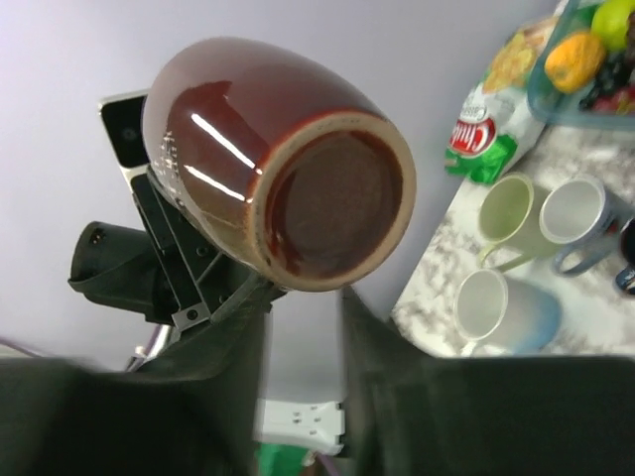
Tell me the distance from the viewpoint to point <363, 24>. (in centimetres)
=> 63.0
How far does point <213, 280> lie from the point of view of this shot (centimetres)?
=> 21.3
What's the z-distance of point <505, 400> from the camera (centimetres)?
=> 3.1
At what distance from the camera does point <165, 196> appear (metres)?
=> 0.223
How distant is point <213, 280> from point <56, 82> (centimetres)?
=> 58.5
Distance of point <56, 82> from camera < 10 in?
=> No.
